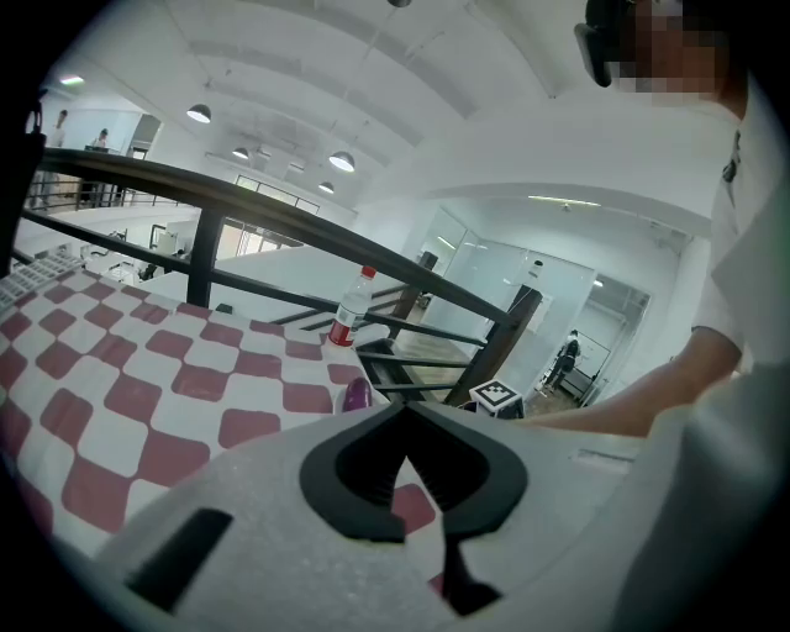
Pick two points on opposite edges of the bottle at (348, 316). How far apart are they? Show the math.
Real size ≈ 20.3 cm
Endpoints: (336, 344), (371, 268)
Size in the image = √((371 − 336)² + (344 − 268)²) = 84 px
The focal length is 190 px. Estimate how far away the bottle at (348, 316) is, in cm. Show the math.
Depth = focal length × real size ÷ size in the image = 190 × 20.3 ÷ 84 = 45.9 cm
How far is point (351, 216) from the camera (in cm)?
583.6
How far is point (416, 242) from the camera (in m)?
3.410
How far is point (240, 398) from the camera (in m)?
0.229
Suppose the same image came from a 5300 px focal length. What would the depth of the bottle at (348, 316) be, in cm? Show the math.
Depth = focal length × real size ÷ size in the image = 5300 × 20.3 ÷ 84 = 1280.8 cm
